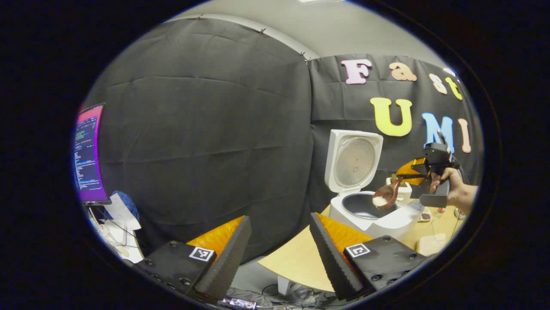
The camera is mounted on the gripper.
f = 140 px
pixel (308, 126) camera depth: 113.0 cm.
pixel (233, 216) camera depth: 69.2 cm.
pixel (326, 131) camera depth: 107.0 cm.
